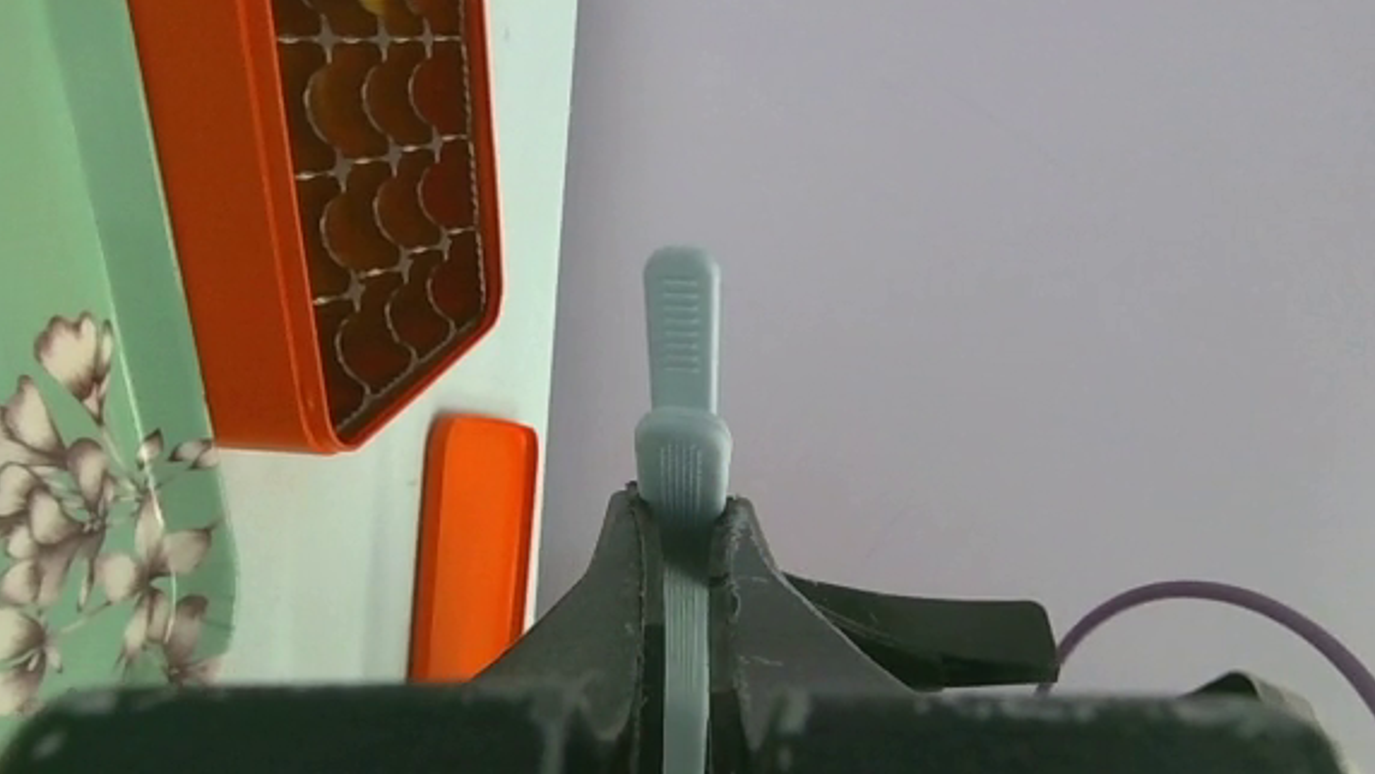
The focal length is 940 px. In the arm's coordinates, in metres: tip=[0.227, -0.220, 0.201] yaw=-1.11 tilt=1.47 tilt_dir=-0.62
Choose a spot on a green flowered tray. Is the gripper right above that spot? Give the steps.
Green flowered tray: pixel (75, 537)
Spot straight below the gripper: left of the image
Error right in the image ≈ 0.082 m
Error up in the image ≈ -0.064 m
Image right, in the arm's axes = (cos(yaw), sin(yaw)) = (cos(-1.11), sin(-1.11)) = (0.445, -0.896)
Image up, in the arm's axes = (-sin(yaw), cos(yaw)) = (0.896, 0.445)
Move = error right * image right + error up * image up = 0.082 * (0.445, -0.896) + (-0.064) * (0.896, 0.445) = (-0.021, -0.102) m
New position = tip + move = (0.227, -0.220) + (-0.021, -0.102) = (0.206, -0.322) m
Length of the move = sqrt((-0.021)^2 + (-0.102)^2) = 0.104 m
Lined up (within 0.02 m)? 0.104 >= 0.02, so no
